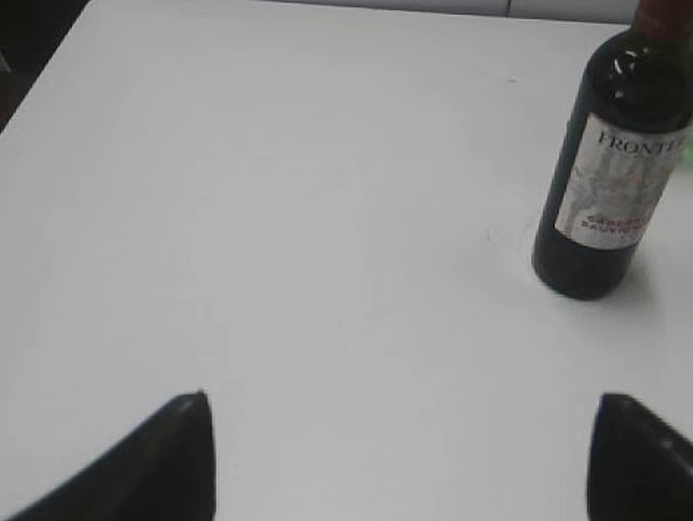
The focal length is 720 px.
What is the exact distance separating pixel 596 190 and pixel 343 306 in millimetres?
167

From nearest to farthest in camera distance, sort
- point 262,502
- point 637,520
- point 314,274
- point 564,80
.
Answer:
point 637,520, point 262,502, point 314,274, point 564,80

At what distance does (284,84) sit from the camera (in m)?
0.622

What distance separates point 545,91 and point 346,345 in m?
0.324

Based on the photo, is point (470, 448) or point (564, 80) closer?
point (470, 448)

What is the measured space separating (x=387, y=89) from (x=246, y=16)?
0.175 meters

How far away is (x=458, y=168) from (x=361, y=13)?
0.804ft

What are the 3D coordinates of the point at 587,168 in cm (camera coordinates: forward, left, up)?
(37.6, -12.8, 4.9)

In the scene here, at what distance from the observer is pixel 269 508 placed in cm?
36.3

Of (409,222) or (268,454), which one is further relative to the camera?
(409,222)

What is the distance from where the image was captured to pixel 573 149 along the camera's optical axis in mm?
383

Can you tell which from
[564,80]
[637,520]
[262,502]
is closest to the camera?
[637,520]

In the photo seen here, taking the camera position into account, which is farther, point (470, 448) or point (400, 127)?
point (400, 127)

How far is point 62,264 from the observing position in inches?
18.77

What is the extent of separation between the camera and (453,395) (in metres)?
0.408

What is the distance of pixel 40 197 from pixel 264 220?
157 millimetres

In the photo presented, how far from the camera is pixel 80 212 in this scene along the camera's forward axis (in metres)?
0.510

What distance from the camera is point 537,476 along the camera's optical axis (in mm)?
373

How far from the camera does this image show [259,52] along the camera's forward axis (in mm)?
657

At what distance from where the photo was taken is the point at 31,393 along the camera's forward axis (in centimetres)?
41.0

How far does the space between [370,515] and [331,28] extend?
1.569 feet

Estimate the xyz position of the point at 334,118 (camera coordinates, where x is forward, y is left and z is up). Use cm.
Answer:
(59.0, 0.9, 11.6)

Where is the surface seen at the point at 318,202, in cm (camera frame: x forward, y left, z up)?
(51.9, 2.0, 4.2)
